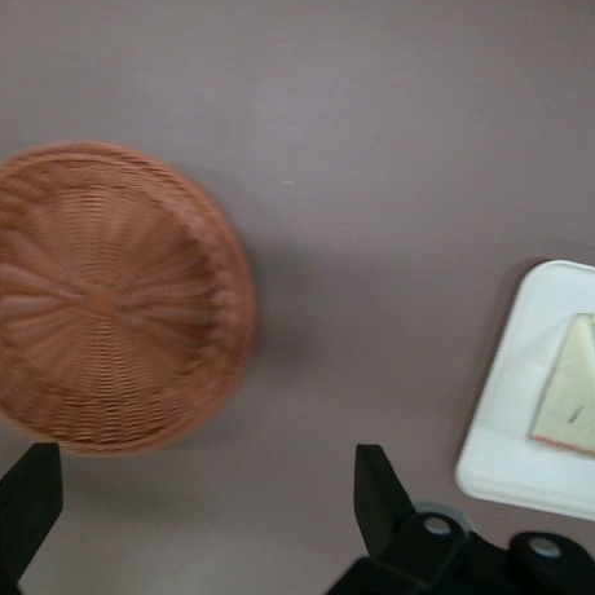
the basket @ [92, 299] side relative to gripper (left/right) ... left
